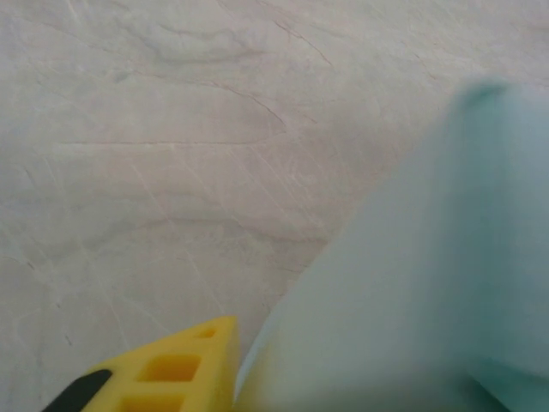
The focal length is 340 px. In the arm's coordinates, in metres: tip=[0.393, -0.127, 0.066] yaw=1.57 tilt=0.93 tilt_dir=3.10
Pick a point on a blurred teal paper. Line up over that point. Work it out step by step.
Blurred teal paper: at (412, 283)
Going straight down, the gripper lands at: (265, 349)
Error right in the image: about 0.064 m
Error up in the image: about 0.026 m
Image right, in the arm's axes = (cos(yaw), sin(yaw)) = (cos(1.57), sin(1.57)) = (0.001, 1.000)
Image up, in the arm's axes = (-sin(yaw), cos(yaw)) = (-1.000, 0.001)
Move = error right * image right + error up * image up = 0.064 * (0.001, 1.000) + 0.026 * (-1.000, 0.001) = (-0.026, 0.064) m
Target = tip + move = (0.393, -0.127) + (-0.026, 0.064) = (0.367, -0.063) m
Distance to move = sqrt((-0.026)^2 + 0.064^2) = 0.069 m
Lined up to begin with (within 0.02 m)? 0.069 >= 0.02, so no
